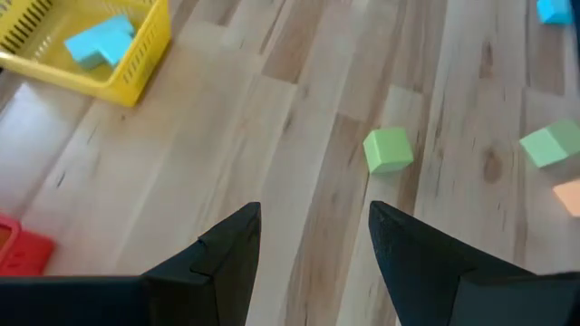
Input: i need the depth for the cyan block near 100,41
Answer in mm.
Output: Close to 272 mm.
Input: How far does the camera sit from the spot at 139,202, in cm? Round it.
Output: Maybe 25 cm.
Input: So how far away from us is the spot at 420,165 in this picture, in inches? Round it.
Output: 11 in.
